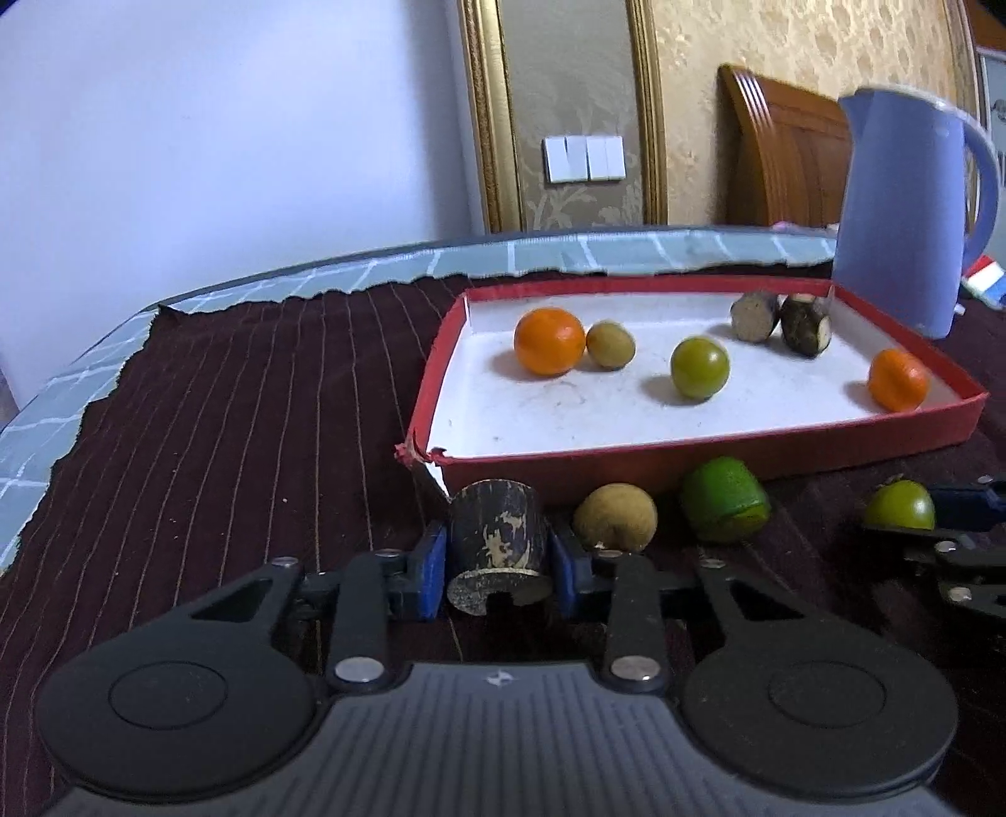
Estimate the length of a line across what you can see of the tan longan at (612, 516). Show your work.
True size ~ 3.1 cm
Edge pixels: (574, 513), (658, 520)
Size in pixels = sqrt((658 - 574)**2 + (520 - 513)**2) = 84 px
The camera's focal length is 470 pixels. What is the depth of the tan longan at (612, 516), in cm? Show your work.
Distance from the camera = focal length * true size / size in pixels = 470 * 3.1 / 84 = 17.3 cm
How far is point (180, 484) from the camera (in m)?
0.226
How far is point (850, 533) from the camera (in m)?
0.154
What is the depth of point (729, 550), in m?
0.162
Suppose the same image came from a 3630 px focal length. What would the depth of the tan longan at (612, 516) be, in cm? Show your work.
Distance from the camera = focal length * true size / size in pixels = 3630 * 3.1 / 84 = 134.0 cm
